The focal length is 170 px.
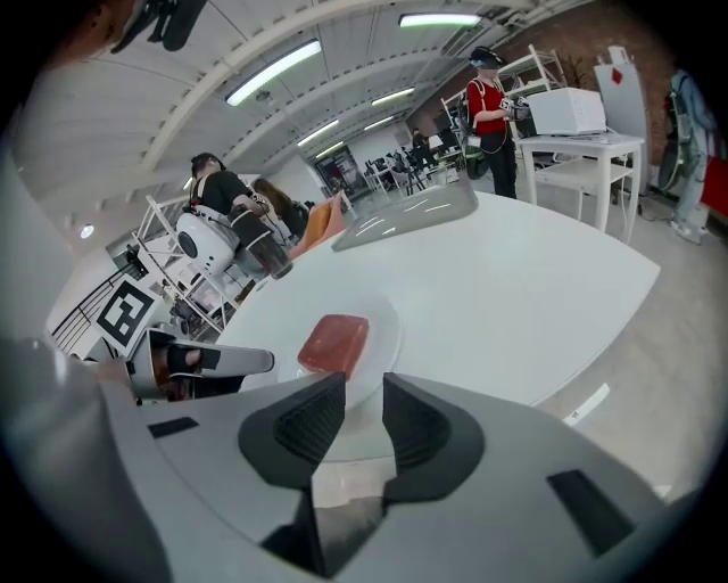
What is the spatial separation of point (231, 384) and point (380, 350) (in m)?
0.171

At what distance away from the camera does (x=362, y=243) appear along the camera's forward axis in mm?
383

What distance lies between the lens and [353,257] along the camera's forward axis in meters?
0.356

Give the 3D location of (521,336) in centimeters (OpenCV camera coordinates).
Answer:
(12.0, 3.7, 10.1)

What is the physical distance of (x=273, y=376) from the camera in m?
0.197

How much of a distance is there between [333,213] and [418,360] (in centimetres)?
156.9

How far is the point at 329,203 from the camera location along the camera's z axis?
158.4 cm

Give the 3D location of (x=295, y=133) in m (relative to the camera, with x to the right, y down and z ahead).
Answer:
(-1.765, -3.969, 3.400)

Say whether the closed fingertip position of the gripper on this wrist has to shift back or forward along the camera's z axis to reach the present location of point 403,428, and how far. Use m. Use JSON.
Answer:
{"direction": "back", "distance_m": 0.030}

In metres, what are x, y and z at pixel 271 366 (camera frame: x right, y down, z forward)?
(-0.104, 0.089, 0.171)

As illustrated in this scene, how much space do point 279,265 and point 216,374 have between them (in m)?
0.426

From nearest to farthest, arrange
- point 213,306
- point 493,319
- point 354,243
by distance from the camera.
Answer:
point 493,319
point 354,243
point 213,306

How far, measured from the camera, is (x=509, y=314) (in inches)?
4.66

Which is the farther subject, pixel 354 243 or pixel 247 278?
pixel 247 278

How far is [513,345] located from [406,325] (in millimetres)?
95

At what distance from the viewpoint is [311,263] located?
1.557ft

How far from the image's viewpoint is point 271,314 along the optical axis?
34.9 cm

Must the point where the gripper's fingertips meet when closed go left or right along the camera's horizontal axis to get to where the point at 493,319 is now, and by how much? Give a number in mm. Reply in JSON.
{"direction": "right", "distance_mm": 116}

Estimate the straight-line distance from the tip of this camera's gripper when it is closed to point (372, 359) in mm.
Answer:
46

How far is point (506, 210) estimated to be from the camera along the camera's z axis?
220mm

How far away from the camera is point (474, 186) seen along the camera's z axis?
7.908 feet

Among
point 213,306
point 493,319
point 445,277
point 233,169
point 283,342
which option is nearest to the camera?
point 493,319

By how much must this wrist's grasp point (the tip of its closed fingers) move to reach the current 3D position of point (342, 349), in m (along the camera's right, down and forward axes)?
(-0.011, 0.001, 0.039)

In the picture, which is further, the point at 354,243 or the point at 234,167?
the point at 234,167

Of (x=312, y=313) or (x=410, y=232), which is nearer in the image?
(x=312, y=313)

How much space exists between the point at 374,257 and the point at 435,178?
3755mm

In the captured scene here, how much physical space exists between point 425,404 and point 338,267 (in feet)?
1.035
